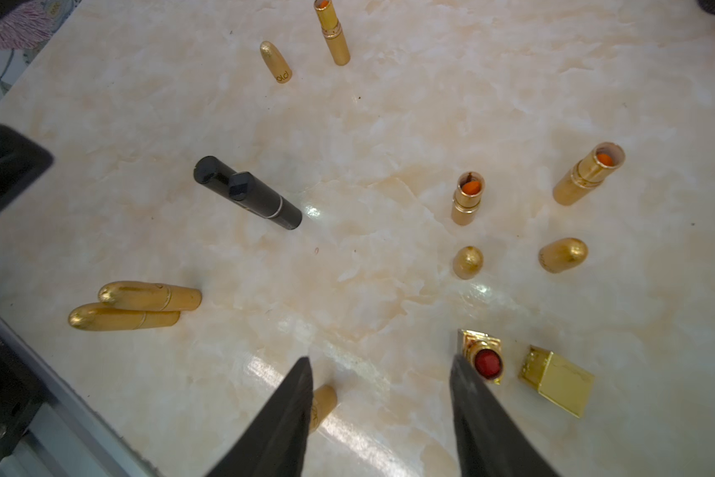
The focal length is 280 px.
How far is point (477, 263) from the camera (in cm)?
18.1
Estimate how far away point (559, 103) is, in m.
0.24
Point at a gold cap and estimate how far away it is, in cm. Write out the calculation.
Pixel: (561, 380)
Edges: (546, 397), (567, 360)
Apparent span = √((567 − 546)² + (397 − 360)²) = 43 px
True span ≈ 2.2 cm
Distance from the camera = focal length × true span / apparent span = 280 × 2.2 / 43 = 14.3 cm
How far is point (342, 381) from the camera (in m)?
0.21
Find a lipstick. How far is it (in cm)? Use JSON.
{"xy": [252, 193], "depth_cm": 18.9}
